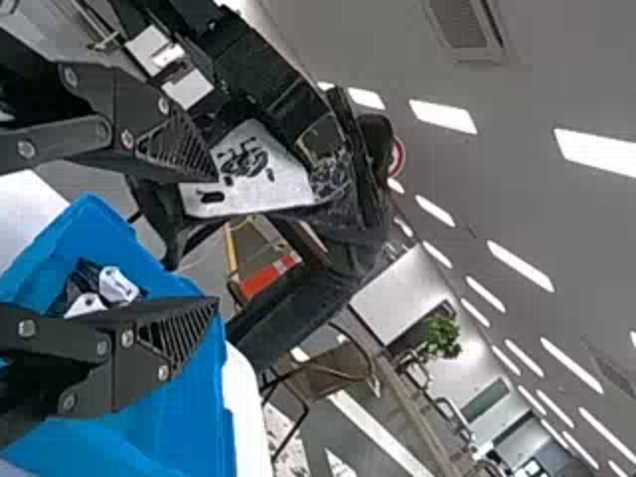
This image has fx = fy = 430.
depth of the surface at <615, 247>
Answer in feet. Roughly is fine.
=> Maybe 10 ft.
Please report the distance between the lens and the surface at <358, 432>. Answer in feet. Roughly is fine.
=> 14 ft.
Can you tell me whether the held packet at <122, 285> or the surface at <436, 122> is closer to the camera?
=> The held packet at <122, 285>.
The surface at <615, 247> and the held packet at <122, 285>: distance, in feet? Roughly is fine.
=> Looks like 12 ft.
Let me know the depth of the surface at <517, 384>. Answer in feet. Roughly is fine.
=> Somewhere near 22 ft.
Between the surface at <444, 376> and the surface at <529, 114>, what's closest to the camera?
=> It looks like the surface at <529, 114> is nearer.
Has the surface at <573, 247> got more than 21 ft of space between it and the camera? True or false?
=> false
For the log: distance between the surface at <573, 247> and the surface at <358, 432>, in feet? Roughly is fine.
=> It comes to 9 ft.
